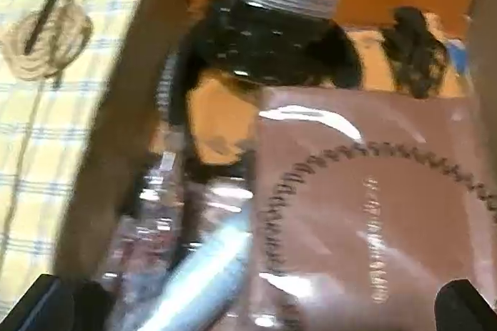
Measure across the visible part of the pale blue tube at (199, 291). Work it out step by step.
Actual size ~ 3.7 cm
Opposite edges: (174, 268), (224, 314)
Size in the image = sqrt((224 - 174)**2 + (314 - 268)**2) = 68 px
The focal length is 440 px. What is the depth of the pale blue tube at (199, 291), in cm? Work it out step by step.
Depth = focal length * actual size / size in the image = 440 * 3.7 / 68 = 23.9 cm
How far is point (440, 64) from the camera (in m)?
0.285
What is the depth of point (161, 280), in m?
0.219
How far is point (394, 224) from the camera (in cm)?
21.5
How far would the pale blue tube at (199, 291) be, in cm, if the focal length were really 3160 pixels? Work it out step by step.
Depth = focal length * actual size / size in the image = 3160 * 3.7 / 68 = 171.9 cm
